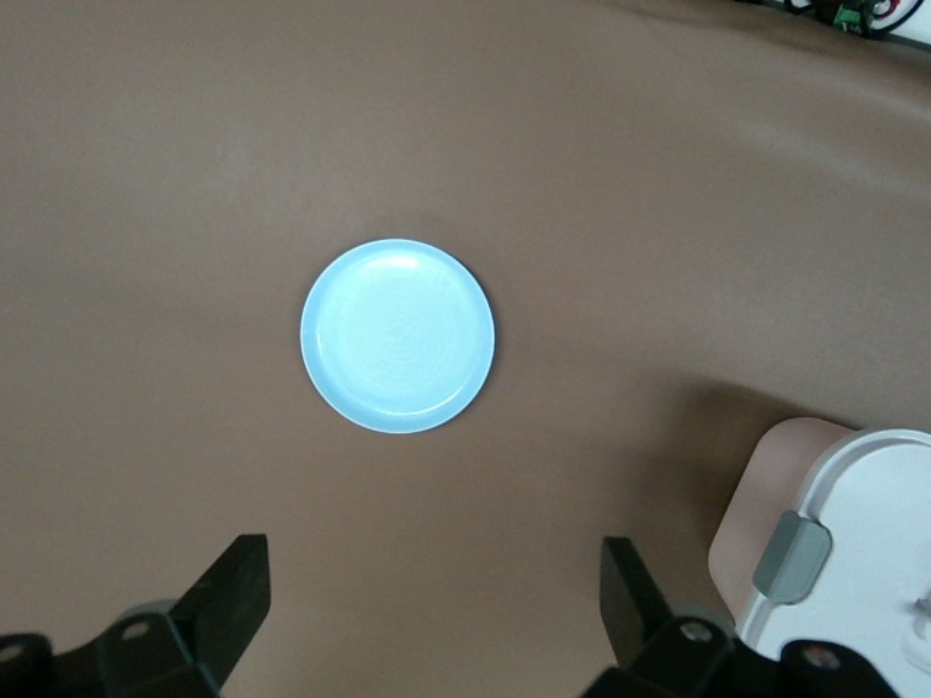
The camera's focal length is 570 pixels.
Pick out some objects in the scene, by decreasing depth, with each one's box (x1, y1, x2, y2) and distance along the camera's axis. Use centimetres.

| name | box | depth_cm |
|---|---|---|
| light blue plate | [301, 240, 495, 433] | 54.6 |
| pink white plastic container | [710, 417, 931, 698] | 40.0 |

